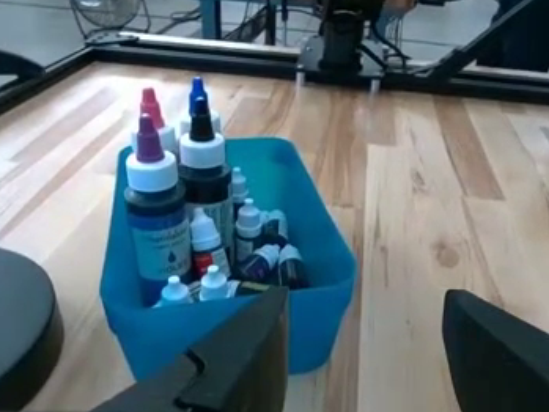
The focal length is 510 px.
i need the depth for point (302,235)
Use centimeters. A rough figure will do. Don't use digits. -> thirty-five centimetres
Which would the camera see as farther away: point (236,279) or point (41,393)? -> point (236,279)
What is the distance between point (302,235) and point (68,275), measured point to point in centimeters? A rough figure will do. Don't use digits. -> sixteen centimetres
